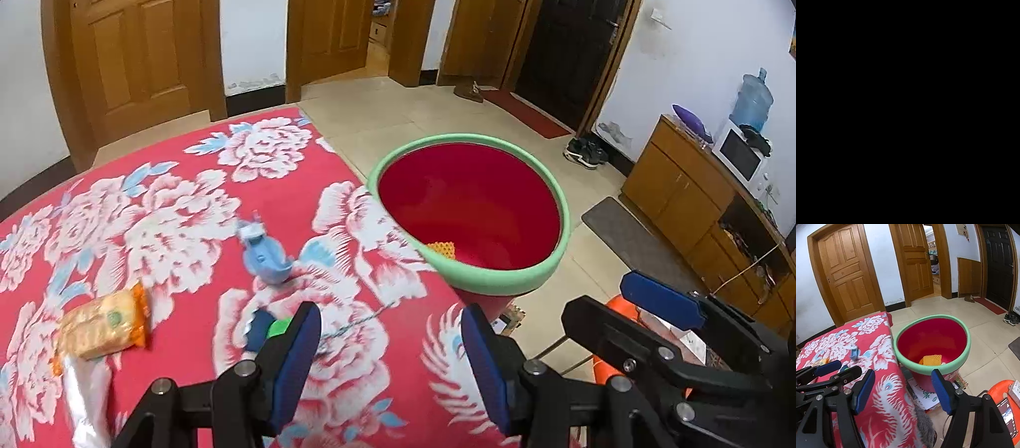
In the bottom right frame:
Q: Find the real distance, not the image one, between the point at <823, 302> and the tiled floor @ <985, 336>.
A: 241.5 cm
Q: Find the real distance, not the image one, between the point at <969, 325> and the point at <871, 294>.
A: 164.4 cm
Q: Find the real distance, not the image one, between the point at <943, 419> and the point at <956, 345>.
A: 49.8 cm
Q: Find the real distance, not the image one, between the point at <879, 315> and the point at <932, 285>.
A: 215.7 cm
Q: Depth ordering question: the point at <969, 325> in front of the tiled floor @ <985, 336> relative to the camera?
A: no
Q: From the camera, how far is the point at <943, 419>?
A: 48.8 cm
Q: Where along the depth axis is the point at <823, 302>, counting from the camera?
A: 129.3 cm
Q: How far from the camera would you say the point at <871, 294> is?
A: 169.9 cm
